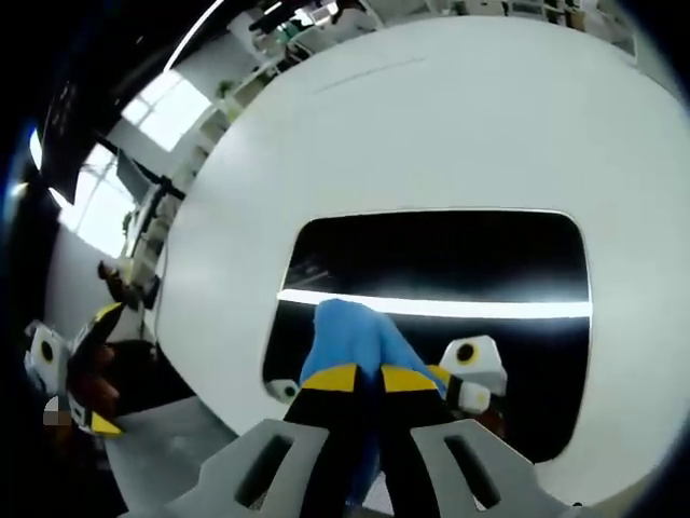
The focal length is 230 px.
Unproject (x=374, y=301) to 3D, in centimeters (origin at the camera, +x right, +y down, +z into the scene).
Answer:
(1.2, 2.5, 15.1)

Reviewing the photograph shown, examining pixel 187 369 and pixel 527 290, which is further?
pixel 187 369

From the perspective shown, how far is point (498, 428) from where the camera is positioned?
0.084 metres

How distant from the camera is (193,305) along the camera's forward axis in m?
0.279

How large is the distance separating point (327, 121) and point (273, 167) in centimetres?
10.8

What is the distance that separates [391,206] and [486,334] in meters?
0.119

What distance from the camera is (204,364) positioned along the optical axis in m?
0.220

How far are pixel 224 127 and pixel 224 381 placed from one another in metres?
5.150

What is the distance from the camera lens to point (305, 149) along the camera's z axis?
282 mm

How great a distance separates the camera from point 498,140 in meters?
0.154

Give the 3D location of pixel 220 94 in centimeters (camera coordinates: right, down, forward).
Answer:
(-261.4, -325.1, 282.3)

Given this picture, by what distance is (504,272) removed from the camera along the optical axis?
0.119 meters

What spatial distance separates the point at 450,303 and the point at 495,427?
83 mm

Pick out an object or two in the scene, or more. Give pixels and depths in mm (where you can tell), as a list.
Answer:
- mirror (453,264)
- cleaning cloth (347,335): 122 mm

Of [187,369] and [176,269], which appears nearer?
[187,369]

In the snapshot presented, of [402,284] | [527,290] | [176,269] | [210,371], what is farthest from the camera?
[176,269]

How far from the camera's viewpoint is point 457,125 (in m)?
0.181

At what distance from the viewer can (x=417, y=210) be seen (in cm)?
16.2
